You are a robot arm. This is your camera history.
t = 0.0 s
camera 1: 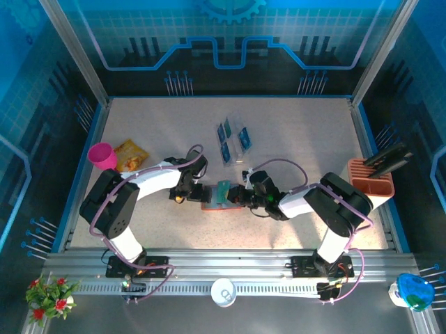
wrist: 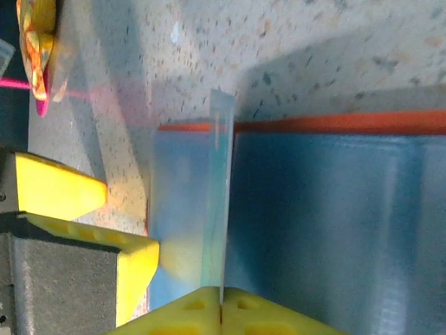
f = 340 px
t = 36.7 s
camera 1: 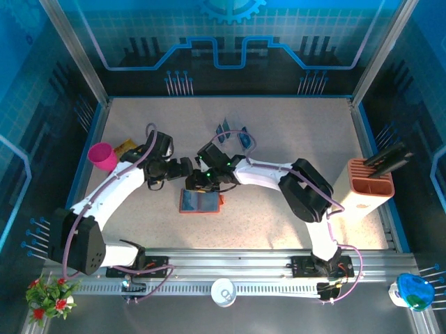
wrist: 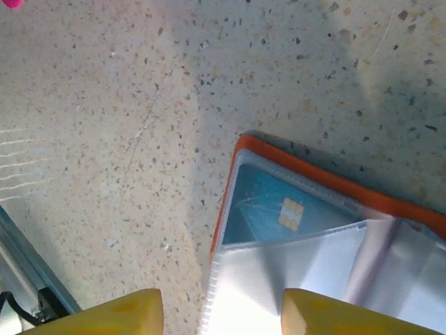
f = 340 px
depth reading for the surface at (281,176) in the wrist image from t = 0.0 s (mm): 106
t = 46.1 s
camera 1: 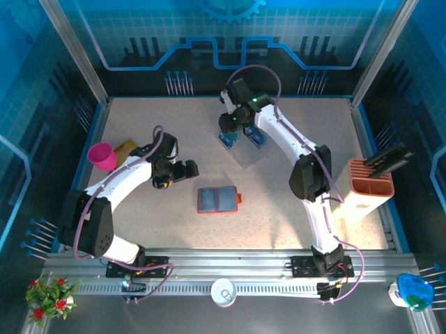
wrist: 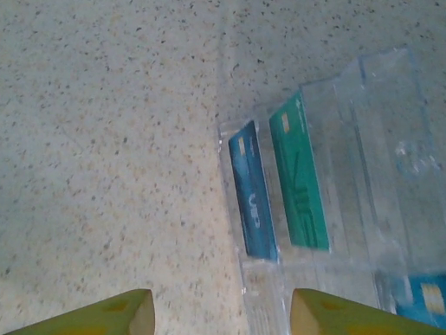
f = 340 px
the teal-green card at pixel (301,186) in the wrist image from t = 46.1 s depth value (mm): 193
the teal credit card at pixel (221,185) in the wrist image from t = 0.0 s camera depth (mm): 122
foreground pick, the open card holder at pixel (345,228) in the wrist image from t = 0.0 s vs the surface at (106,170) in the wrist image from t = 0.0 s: open card holder at pixel (345,228) in the wrist image from t = 0.0 s
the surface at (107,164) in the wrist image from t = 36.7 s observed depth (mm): 228
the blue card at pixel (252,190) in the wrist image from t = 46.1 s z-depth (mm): 220
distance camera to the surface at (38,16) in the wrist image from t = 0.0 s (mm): 351
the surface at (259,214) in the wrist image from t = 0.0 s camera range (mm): 113
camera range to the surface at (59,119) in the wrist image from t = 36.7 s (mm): 264
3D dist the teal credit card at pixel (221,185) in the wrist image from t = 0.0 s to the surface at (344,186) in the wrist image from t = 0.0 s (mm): 47
